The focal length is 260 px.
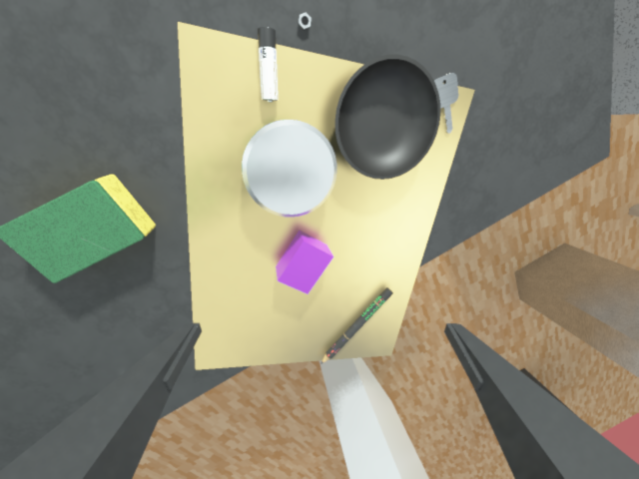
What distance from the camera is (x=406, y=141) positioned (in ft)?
0.880

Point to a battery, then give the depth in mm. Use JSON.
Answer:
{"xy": [268, 63], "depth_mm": 211}

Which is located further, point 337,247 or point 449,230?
point 449,230

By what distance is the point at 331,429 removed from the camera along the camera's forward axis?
6.144 ft

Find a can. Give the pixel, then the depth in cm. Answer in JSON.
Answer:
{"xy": [289, 168], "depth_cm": 22.7}

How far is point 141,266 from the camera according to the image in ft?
0.880

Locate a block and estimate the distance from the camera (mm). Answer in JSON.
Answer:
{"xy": [304, 262], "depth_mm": 271}

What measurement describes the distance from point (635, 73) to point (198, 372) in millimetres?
747

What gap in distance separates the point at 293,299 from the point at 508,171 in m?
0.309

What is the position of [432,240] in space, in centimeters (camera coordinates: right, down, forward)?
(14.6, 0.2, 33.5)

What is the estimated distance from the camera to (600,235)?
1676 millimetres

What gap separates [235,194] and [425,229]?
0.229 m

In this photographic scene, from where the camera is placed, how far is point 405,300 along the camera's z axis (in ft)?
1.198

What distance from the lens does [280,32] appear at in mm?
217

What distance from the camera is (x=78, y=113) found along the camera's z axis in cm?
20.9

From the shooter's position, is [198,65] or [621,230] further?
[621,230]

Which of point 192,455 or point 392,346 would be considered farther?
point 192,455

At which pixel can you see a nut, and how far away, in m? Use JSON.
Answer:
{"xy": [309, 21], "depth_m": 0.214}

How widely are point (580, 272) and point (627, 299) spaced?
0.744ft

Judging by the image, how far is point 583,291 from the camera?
135.7 centimetres

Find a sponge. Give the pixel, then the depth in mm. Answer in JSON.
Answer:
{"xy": [78, 229], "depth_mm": 212}

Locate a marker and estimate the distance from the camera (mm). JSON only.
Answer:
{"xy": [357, 324], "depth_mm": 350}

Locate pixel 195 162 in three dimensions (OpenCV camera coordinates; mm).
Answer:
(-115, -72, 241)
